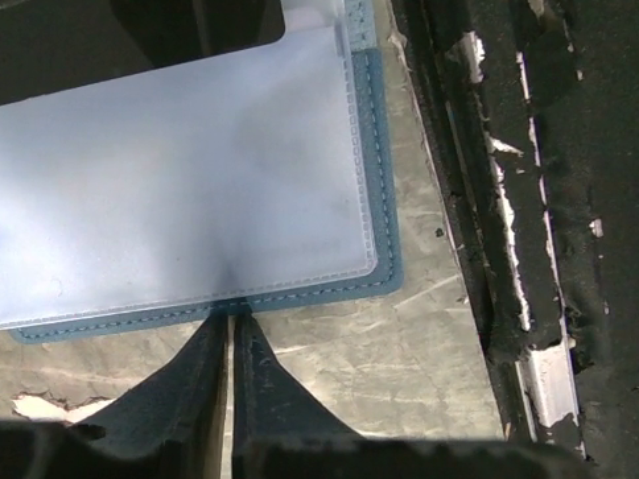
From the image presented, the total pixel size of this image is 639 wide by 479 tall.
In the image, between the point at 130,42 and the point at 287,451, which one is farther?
the point at 130,42

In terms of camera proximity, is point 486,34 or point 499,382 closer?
point 486,34

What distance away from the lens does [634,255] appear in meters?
0.141

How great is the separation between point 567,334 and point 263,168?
89mm

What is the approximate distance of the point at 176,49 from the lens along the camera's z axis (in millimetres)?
105

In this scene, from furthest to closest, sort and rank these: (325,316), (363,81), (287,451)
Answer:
(325,316)
(363,81)
(287,451)

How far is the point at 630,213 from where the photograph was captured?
136 mm

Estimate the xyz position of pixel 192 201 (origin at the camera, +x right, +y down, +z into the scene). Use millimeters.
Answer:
(-30, -9, 130)

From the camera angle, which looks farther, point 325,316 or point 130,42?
point 325,316

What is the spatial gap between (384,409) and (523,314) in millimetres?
47

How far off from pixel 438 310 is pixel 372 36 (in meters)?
0.070

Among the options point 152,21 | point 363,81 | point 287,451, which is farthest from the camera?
point 363,81

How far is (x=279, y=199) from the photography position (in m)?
0.131

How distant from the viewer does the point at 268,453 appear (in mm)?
33

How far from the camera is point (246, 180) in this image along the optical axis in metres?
0.129

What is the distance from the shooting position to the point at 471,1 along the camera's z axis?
0.113 metres

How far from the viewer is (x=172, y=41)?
0.103m

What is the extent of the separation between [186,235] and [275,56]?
46 mm

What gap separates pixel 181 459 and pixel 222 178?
3.05 inches

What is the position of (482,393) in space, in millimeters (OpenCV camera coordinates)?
(45, 43, 164)

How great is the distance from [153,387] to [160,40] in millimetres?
62

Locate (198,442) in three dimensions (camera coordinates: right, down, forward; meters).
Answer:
(-0.017, 0.029, 0.080)

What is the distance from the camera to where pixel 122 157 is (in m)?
0.124
